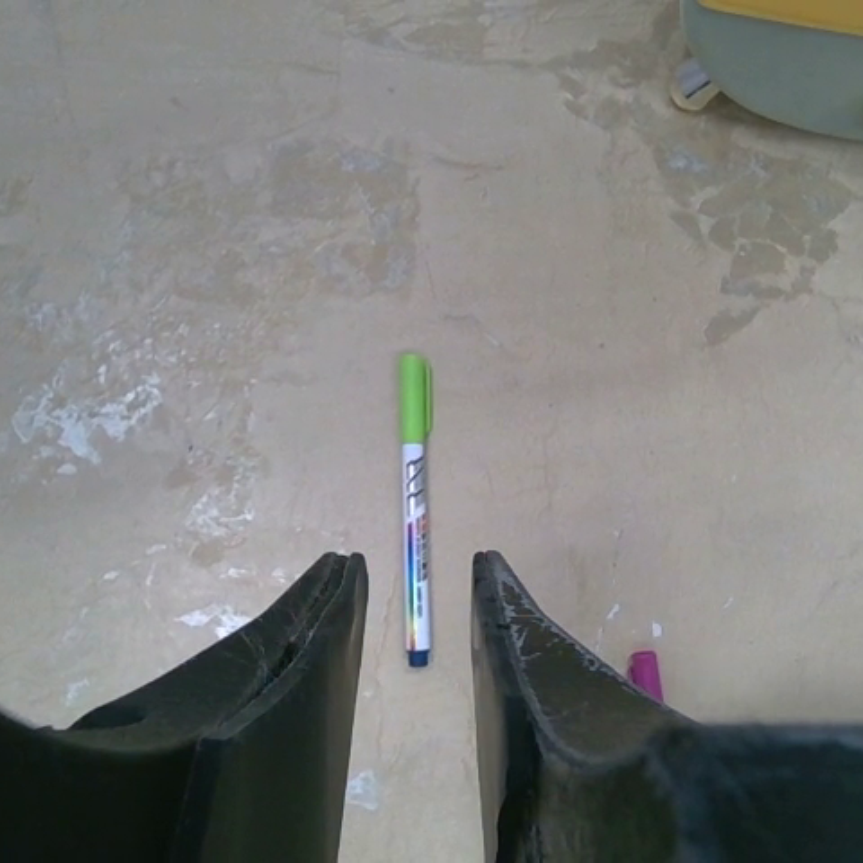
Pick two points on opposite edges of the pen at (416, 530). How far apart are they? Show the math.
Real span ~ 14.1 cm
Endpoints: (416, 355), (416, 666)
Span in the image = 666 - 355 = 311 px
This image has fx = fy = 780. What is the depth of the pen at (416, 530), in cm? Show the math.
Distance from the camera = focal length * real span / span in the image = 780 * 14.1 / 311 = 35.4 cm
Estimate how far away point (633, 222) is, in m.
0.388
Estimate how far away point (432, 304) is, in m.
0.375
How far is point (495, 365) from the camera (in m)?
0.372
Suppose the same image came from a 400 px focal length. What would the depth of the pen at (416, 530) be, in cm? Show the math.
Distance from the camera = focal length * real span / span in the image = 400 * 14.1 / 311 = 18.1 cm
